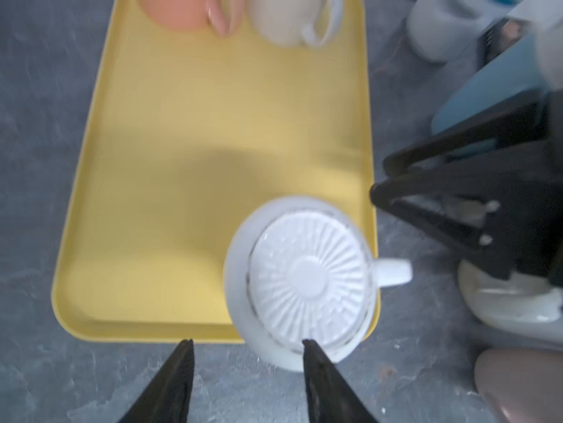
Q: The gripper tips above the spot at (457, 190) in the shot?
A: No.
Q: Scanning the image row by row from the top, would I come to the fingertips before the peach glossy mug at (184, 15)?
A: No.
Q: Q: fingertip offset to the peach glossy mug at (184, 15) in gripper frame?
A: It's 5.9 cm left, 14.8 cm up and 22.7 cm forward.
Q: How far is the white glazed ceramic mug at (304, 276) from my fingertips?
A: My estimate: 5.4 cm.
